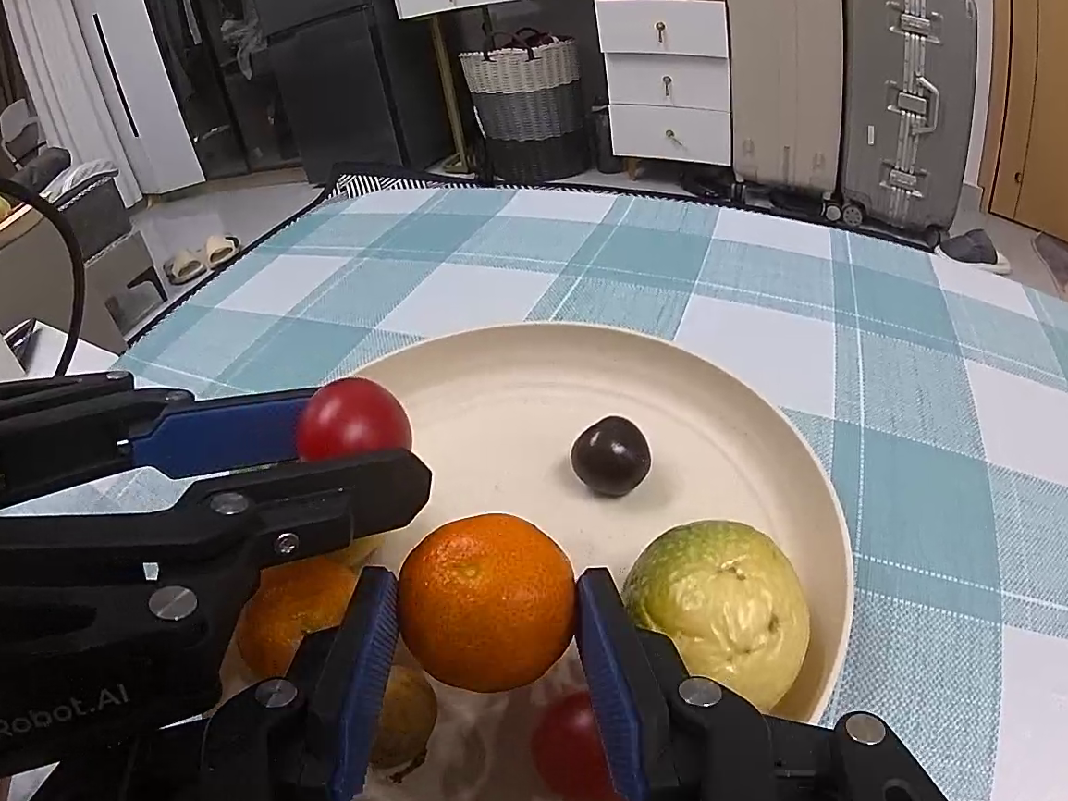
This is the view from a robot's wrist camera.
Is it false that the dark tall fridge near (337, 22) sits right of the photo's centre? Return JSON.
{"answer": "yes"}
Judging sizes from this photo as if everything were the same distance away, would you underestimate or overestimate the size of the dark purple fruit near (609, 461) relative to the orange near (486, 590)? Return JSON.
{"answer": "underestimate"}
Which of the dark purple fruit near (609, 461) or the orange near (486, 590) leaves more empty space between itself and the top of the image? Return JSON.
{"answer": "the orange"}
